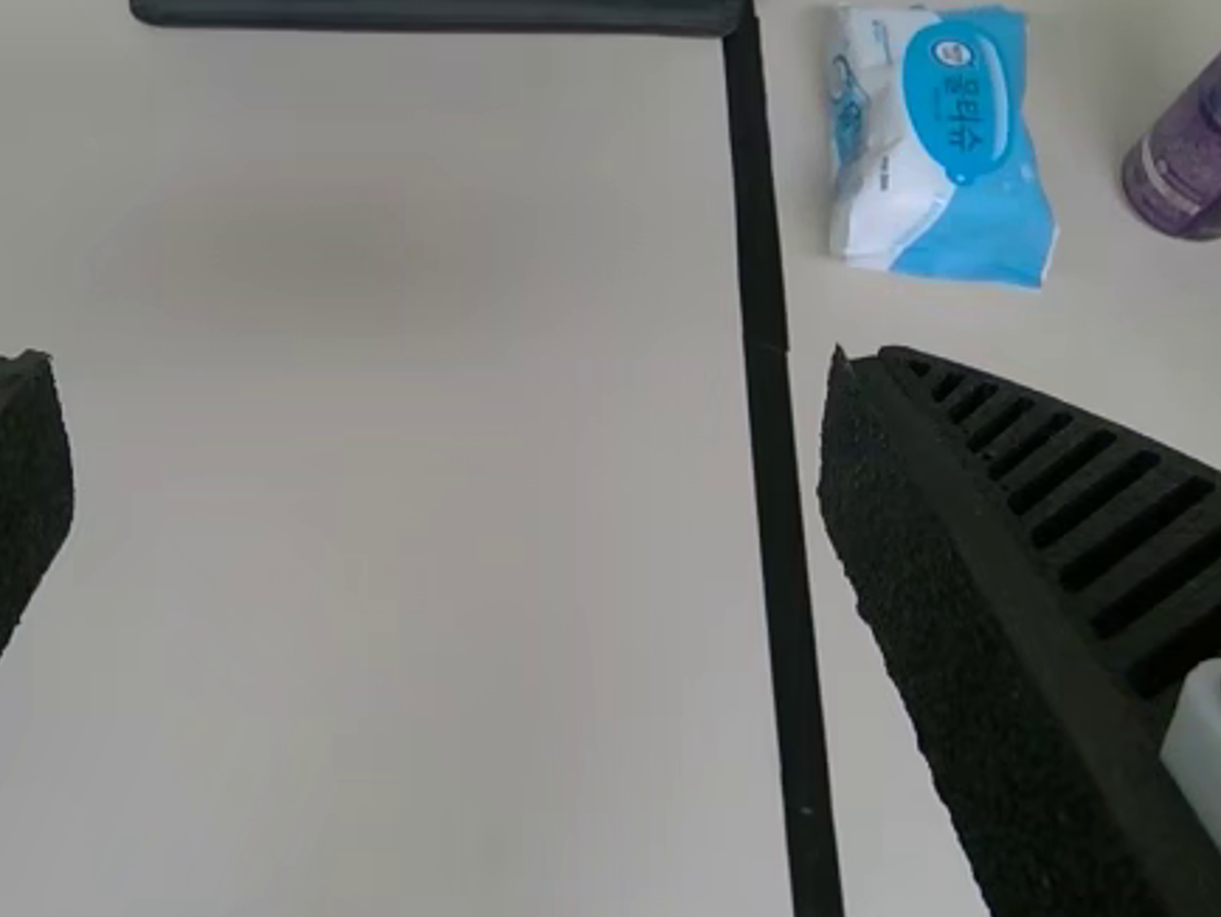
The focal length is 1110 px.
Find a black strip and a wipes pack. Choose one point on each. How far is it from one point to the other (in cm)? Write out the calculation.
Black strip: at (758, 215), depth ≈ 50.2 cm
Wipes pack: at (938, 187), depth ≈ 44.8 cm
Offset in the image plane ≈ 6.3 cm
Depth offset = 50.2 - 44.8 = 5.4 cm
Straight-line distance = √(offset in the image plane² + depth offset²) = √(6.3² + 5.4²) = 8.3 cm
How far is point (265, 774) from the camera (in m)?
0.399
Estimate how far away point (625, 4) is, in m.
0.537
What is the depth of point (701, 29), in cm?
53.9
